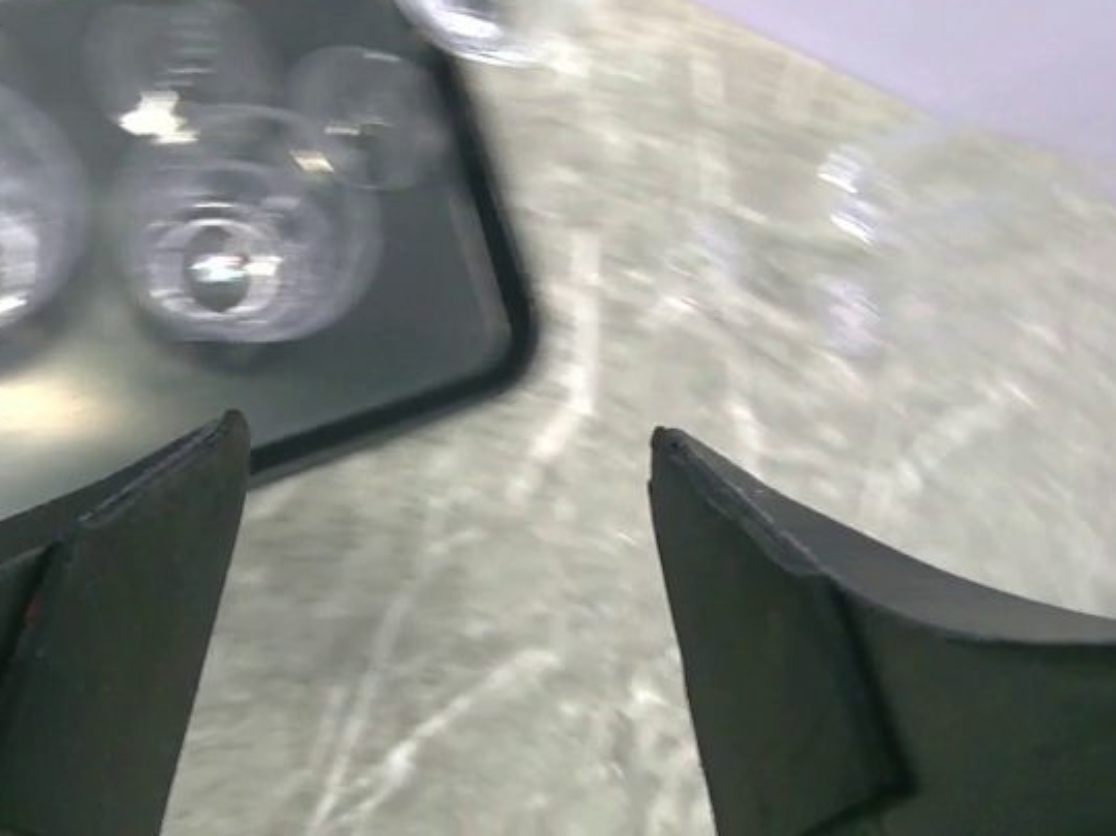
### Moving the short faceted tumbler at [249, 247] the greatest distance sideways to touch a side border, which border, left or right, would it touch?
right

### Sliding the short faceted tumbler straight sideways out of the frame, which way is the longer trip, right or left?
right

